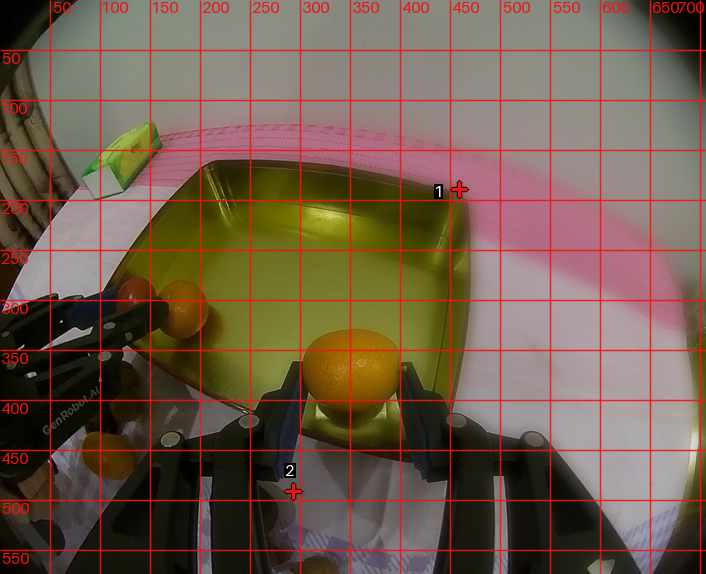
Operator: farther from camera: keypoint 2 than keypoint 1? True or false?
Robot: False.
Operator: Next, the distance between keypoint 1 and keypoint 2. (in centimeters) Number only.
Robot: 30.2
